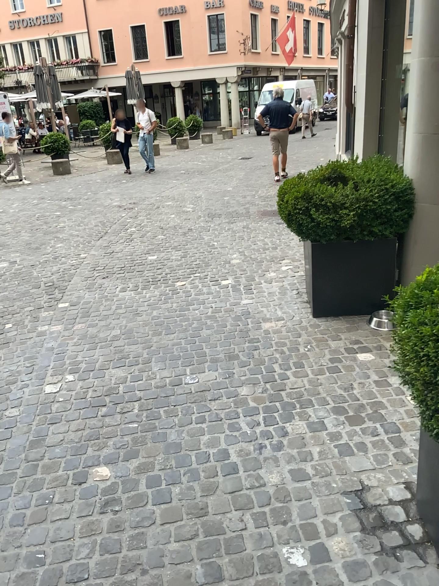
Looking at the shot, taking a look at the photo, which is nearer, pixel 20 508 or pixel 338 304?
pixel 20 508

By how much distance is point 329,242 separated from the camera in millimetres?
3533

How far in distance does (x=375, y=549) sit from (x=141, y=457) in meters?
1.13

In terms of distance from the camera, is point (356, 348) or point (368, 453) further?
point (356, 348)

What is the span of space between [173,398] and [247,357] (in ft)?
2.03

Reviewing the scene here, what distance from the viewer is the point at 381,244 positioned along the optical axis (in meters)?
3.52

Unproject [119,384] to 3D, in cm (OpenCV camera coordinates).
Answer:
(-62, 61, 306)

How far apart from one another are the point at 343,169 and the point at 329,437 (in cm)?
202

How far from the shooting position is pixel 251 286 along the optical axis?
4.45 meters

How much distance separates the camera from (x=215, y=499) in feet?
6.82

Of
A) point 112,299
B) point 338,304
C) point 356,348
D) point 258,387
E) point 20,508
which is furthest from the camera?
point 112,299

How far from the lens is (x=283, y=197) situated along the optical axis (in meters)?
3.57

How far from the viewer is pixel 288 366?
3078mm

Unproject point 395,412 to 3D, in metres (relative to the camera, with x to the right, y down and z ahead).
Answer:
(0.91, 0.65, 2.52)

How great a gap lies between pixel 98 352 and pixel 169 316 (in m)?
0.72

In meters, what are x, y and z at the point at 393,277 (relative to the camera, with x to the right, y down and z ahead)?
(1.28, -0.07, 3.58)

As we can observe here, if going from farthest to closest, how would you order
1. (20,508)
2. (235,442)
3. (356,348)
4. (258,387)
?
(356,348) → (258,387) → (235,442) → (20,508)

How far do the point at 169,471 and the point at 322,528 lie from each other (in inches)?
29.2

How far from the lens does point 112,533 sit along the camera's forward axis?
1.96m

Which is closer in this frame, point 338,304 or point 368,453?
point 368,453

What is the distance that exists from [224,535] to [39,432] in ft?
4.18

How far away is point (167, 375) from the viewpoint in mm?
3107

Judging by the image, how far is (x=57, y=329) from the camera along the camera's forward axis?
3984 millimetres
